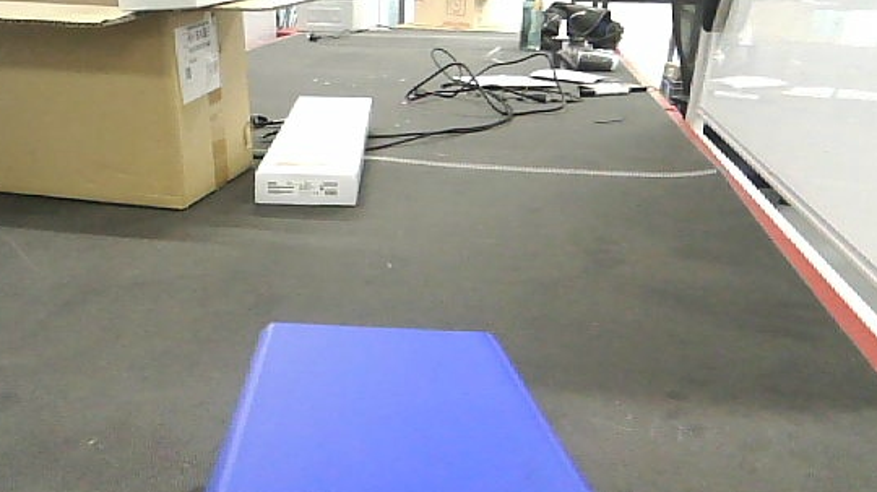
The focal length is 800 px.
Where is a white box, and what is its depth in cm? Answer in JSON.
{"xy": [311, 166], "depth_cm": 110.5}
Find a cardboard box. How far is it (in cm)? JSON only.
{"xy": [64, 101], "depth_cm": 102.1}
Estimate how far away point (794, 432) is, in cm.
60.8
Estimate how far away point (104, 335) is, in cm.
73.1
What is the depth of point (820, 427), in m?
0.616
